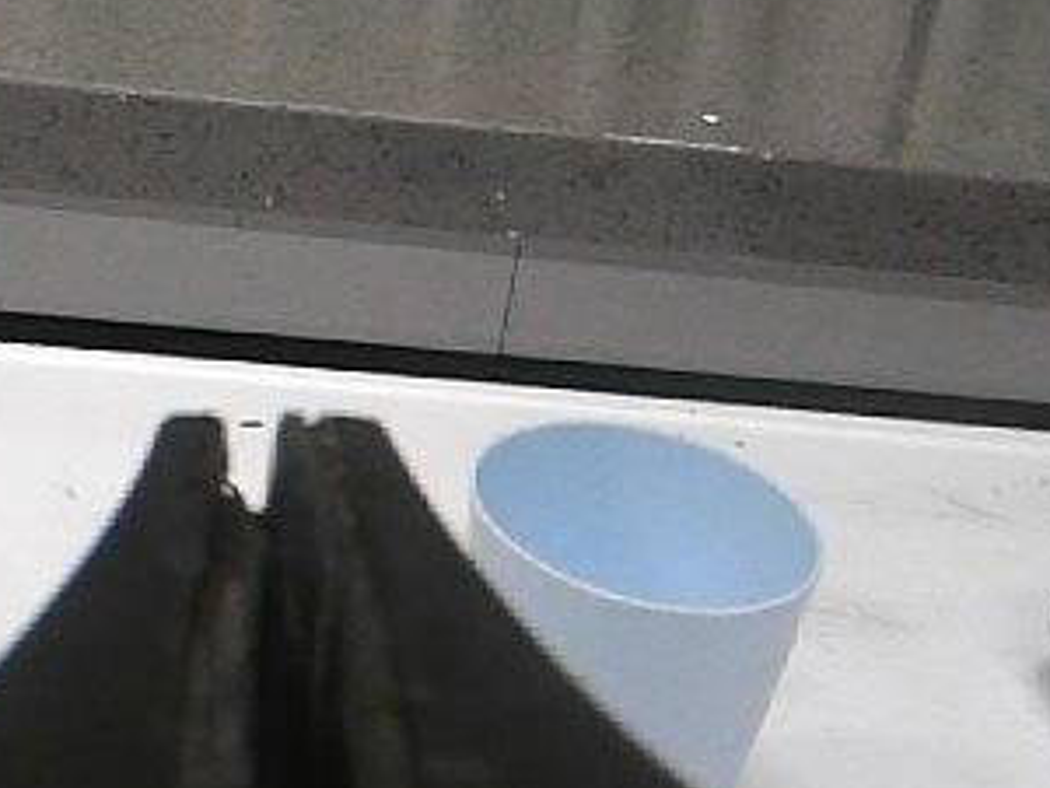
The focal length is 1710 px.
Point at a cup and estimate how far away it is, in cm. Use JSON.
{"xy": [656, 565], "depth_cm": 41.4}
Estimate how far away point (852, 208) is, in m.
0.585
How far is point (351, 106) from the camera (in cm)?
58.1
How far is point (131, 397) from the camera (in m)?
0.567
